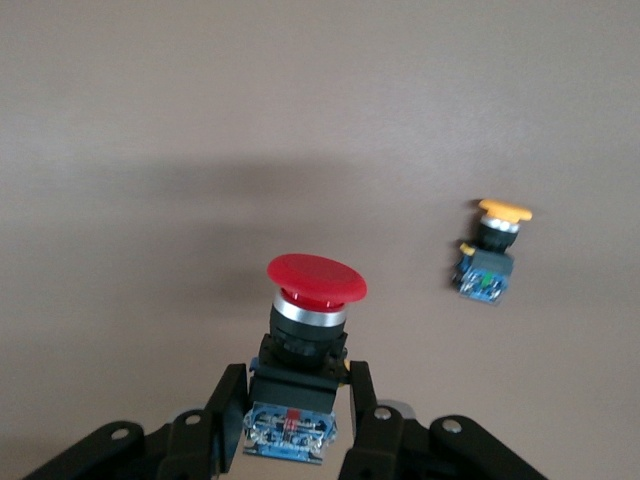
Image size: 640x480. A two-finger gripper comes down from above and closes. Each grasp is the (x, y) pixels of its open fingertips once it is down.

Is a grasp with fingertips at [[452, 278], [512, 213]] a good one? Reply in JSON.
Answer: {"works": false, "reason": "too_narrow"}

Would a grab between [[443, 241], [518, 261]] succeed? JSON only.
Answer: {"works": true}

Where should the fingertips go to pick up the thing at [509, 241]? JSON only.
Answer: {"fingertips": [[446, 239], [516, 255]]}

